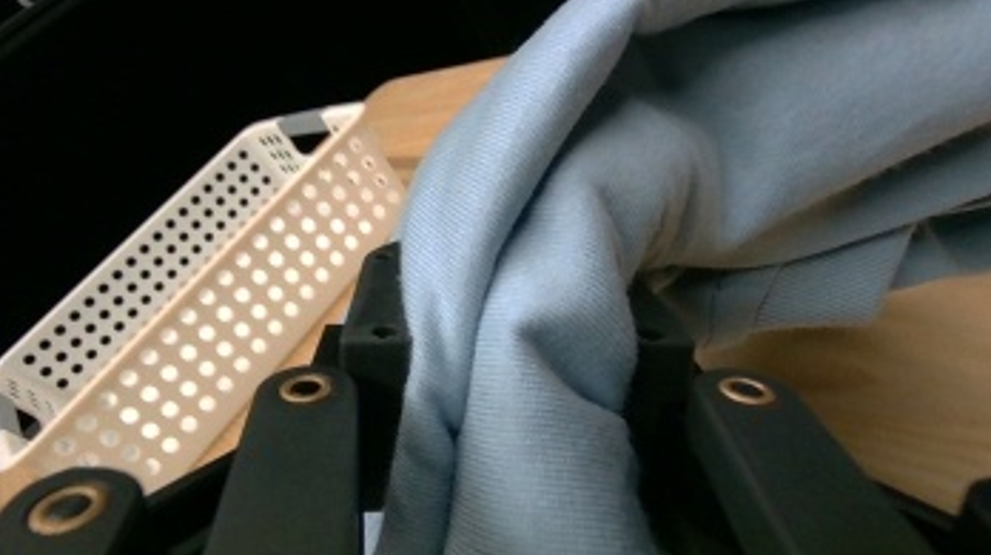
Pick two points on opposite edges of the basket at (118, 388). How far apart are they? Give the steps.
Actual size ≈ 26.7 cm
Edge pixels: (38, 470), (372, 136)
Size in the image = √((372 − 38)² + (470 − 136)²) = 472 px
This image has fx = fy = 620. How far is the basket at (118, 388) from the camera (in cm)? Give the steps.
Depth = focal length × actual size / size in the image = 620 × 26.7 / 472 = 35.1 cm
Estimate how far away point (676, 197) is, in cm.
9.0
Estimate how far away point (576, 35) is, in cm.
8.2
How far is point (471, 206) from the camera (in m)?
0.080
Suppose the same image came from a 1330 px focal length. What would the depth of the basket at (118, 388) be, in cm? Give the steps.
Depth = focal length × actual size / size in the image = 1330 × 26.7 / 472 = 75.2 cm
